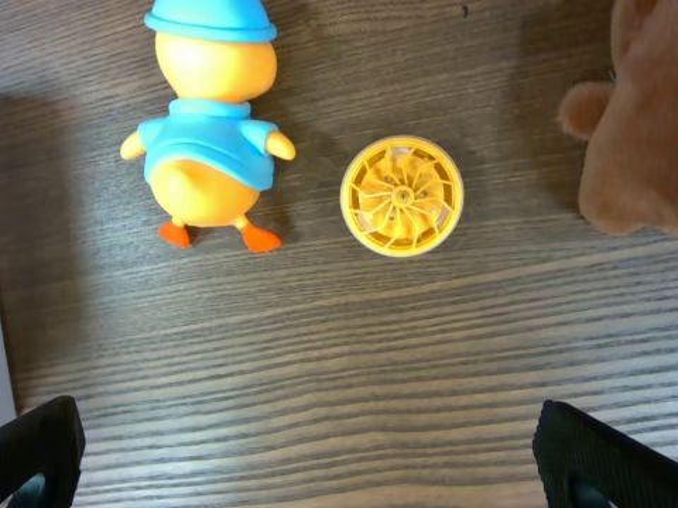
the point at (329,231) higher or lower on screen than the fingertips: higher
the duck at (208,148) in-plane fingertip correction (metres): left: 0.043, then up: 0.032
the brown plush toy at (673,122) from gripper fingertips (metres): 0.149
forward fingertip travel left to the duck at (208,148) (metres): 0.113
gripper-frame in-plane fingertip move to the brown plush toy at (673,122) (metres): right: 0.116, then up: 0.049
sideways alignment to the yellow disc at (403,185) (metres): right: 0.037
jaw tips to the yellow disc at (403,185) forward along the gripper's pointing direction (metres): 0.114
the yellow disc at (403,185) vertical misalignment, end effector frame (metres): up: 0.017
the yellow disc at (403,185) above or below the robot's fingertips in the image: above
